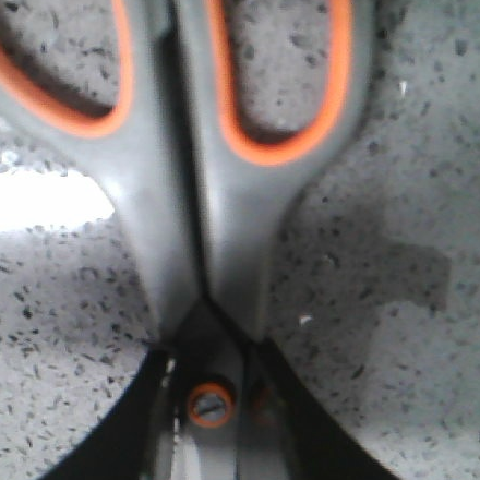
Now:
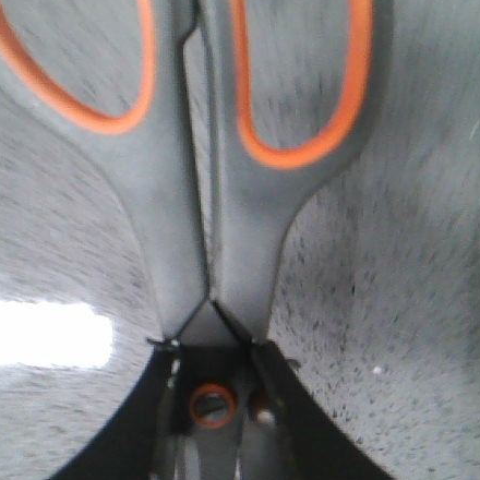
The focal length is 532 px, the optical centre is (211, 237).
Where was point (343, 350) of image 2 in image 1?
[408, 414]
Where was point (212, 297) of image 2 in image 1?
moved
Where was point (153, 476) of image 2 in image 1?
on the gripper
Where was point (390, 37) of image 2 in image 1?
moved
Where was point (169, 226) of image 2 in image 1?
moved
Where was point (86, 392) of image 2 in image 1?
out of view
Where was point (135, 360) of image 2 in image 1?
[47, 435]
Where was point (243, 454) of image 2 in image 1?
on the gripper
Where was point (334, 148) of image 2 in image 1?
moved
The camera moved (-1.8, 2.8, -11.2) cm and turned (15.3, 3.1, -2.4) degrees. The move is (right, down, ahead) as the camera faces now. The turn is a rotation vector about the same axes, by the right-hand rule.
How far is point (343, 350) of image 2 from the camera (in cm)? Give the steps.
Same point in image 1: (408, 414)
Lens distortion: small
Corrected for the turn = (408, 414) rotated by (-15.3, -3.1, 2.4) degrees = (389, 595)
Disparity in y = 595 − 350 = 245 px
Pixels from centre = 595 − 237 = 358 px
Depth = (focal length × move down − pixels from centre × move ahead) / disparity = (532 × 2.8 − 358 × (-11.2)) / 245 = (1489.6 − (-4009.6)) / 245 = 5499.2 / 245 = 22.4 cm
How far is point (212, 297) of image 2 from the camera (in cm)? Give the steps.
Same point in image 1: it moved, so can't triangulate
Estimated depth ≈ 10.5 cm
